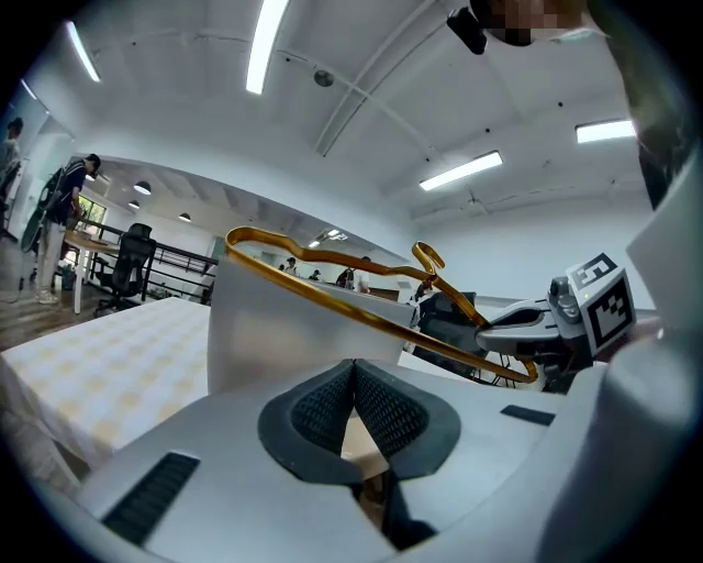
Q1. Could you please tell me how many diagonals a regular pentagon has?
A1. A regular pentagon has five diagonals.

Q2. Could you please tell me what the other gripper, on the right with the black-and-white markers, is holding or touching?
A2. It appears to be holding a gold-coloured clothes hanger.

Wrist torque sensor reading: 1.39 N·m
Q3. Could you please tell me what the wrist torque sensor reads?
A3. The wrist torque sensor reads 1.39 N·m.

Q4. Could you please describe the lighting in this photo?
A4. Bright, from ceiling strip lights.

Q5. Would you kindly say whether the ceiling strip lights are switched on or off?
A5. The ceiling strip lights are switched on.

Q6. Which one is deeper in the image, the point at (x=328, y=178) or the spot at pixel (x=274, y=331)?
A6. the point at (x=328, y=178)

